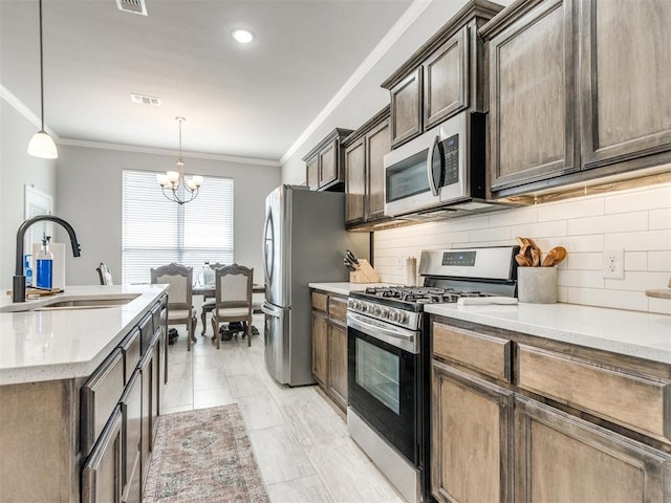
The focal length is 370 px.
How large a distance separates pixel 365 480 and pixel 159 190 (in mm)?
5788

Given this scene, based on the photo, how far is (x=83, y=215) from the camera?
19.0 feet

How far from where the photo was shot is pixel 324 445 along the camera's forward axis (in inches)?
87.7

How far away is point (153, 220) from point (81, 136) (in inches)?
62.1

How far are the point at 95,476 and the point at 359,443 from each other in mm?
1600

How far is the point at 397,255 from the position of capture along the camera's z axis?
3.17 m

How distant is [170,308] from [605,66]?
466cm

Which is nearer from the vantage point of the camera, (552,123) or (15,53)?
(552,123)

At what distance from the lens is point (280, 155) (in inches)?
260

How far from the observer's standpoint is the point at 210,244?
649 centimetres

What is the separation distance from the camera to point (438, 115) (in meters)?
2.01

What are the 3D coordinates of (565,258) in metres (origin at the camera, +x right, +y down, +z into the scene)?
(1.07, 0.03, 1.72)

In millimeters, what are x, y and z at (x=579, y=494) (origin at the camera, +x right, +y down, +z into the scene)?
(673, 670, 1024)

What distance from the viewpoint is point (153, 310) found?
6.65 ft

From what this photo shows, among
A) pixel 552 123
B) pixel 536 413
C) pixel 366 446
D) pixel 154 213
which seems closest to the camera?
pixel 536 413

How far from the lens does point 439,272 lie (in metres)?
2.46

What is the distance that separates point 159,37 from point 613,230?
351 cm

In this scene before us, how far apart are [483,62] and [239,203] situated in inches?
215

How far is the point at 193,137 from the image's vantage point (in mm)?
5617

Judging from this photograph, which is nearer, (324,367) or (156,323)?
(156,323)

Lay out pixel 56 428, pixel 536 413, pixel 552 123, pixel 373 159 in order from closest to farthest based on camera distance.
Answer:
1. pixel 56 428
2. pixel 536 413
3. pixel 552 123
4. pixel 373 159

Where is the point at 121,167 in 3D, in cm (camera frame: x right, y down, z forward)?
(-347, -137, 601)

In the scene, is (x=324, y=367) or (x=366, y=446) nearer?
(x=366, y=446)
